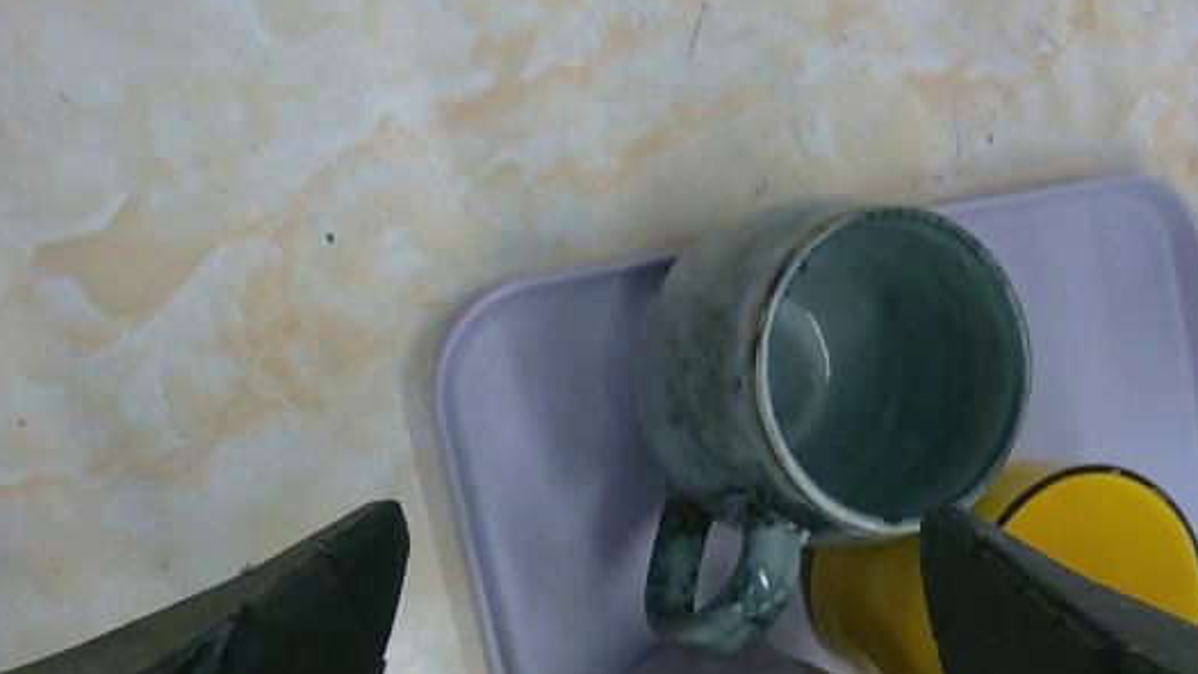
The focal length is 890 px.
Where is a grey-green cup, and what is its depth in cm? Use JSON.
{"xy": [837, 360], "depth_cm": 28.2}
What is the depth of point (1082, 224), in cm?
34.4
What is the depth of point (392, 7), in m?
0.257
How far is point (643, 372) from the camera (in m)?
0.246
